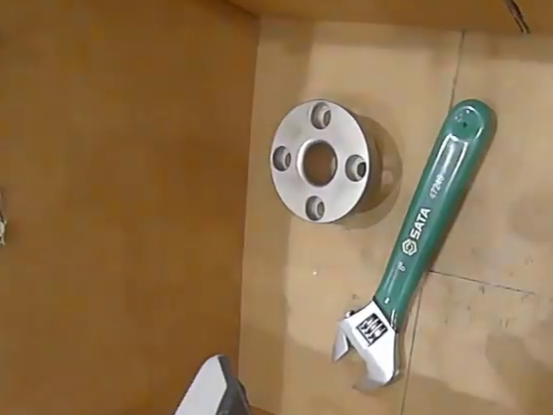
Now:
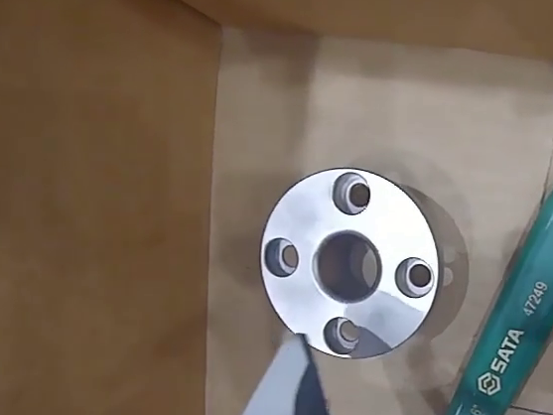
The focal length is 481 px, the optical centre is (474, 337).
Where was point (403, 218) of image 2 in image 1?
[349, 130]
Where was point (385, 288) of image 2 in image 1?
[339, 176]
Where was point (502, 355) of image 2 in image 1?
[417, 227]
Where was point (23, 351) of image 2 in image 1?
[134, 199]
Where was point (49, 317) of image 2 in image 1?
[149, 183]
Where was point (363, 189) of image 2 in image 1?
[328, 112]
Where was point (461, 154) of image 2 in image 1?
[397, 93]
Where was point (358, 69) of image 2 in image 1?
[338, 41]
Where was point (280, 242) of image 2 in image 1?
[281, 149]
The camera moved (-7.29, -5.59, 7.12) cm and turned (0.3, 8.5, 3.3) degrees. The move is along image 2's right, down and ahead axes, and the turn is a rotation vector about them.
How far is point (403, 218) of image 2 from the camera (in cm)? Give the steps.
In image 1: (349, 130)
Lens distortion: small
Corrected for the turn = (349, 130) rotated by (-0.3, -8.5, -3.3) degrees = (257, 132)
Disparity in x = 257 - 403 = -146 px
Pixels from centre = 257 - 474 = -217 px
Depth = (focal length * move right - pixels from centre * move ahead) / disparity = (481 * (-7.29) - (-217) * 7.12) / (-146) = (-3506.49 - (-1545.04)) / (-146) = -1961.45 / (-146) = 13.4 cm
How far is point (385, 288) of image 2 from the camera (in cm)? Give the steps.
In image 1: (339, 176)
Lens distortion: small
Corrected for the turn = (339, 176) rotated by (-0.3, -8.5, -3.3) degrees = (249, 180)
Disparity in x = 249 - 385 = -136 px
Pixels from centre = 249 - 474 = -225 px
Depth = (focal length * move right - pixels from centre * move ahead) / disparity = (481 * (-7.29) - (-225) * 7.12) / (-136) = (-3506.49 - (-1602)) / (-136) = -1904.49 / (-136) = 14.0 cm
